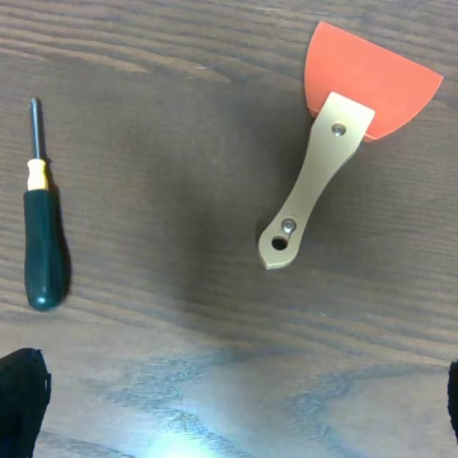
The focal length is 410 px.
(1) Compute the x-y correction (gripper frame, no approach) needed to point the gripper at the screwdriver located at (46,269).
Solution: 12.3 centimeters left, then 5.9 centimeters down
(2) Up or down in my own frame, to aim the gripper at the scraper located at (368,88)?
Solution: up
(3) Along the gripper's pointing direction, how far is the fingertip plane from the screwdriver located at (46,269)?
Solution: 14.2 centimeters
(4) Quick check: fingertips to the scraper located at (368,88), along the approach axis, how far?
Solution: 23.5 centimeters
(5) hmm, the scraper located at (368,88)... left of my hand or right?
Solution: right
